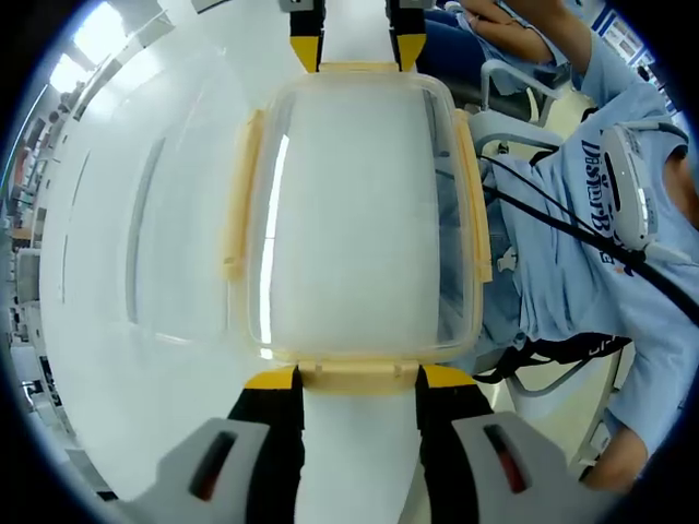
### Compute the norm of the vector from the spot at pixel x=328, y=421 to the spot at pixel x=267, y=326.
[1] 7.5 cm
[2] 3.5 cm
[1] 7.5 cm

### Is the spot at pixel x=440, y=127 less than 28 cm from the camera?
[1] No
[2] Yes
[2] Yes

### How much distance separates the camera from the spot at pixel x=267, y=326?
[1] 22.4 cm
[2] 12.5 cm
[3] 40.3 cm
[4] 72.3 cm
[2] 12.5 cm

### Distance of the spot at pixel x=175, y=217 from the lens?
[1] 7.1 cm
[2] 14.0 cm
[2] 14.0 cm

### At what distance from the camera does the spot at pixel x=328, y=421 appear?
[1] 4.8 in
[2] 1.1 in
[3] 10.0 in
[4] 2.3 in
[1] 4.8 in

